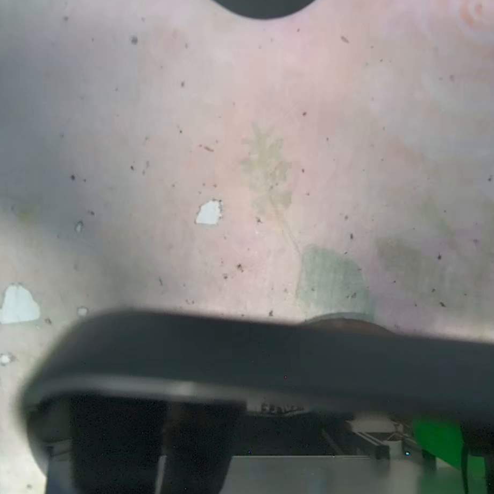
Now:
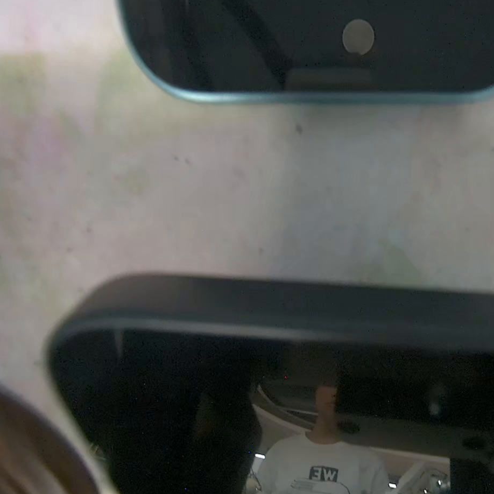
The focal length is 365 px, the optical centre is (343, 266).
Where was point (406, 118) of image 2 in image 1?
out of view
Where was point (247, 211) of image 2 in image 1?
out of view
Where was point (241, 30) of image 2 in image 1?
out of view
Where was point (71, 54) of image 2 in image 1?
out of view
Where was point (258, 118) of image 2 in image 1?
out of view
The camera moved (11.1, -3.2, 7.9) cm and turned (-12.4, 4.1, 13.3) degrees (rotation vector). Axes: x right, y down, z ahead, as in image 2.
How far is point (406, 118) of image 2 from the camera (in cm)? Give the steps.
In image 1: out of view, so can't triangulate
Estimated depth ≈ 7.3 cm
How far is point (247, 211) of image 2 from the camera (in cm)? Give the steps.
In image 1: out of view, so can't triangulate
Estimated depth ≈ 7.7 cm
